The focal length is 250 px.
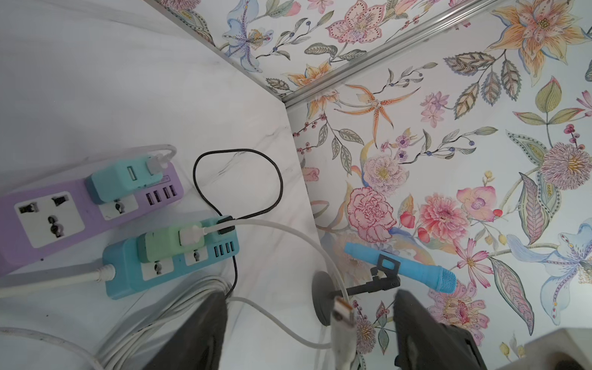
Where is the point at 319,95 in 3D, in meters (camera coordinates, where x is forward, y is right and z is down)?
(0.833, 0.081, -0.288)

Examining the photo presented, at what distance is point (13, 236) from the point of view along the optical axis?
0.620 ft

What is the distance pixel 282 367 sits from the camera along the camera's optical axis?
438 millimetres

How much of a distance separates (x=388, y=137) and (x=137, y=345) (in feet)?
2.25

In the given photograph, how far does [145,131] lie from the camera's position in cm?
33.4

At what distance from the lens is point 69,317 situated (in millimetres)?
226

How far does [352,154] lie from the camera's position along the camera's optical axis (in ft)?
2.53

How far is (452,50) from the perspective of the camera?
65.9 cm

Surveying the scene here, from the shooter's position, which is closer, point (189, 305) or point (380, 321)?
point (189, 305)

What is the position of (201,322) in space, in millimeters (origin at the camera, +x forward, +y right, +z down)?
(82, -28, 38)

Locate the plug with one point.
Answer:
[342,311]

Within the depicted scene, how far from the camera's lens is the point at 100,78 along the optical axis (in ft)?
0.99

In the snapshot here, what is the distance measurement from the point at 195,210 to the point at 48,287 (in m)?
0.17

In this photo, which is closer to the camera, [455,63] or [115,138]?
[115,138]

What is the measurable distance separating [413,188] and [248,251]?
48.4 cm

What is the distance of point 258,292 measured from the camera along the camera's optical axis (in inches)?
17.32

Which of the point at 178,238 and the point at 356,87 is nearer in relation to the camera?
the point at 178,238

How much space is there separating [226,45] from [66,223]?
49.8cm
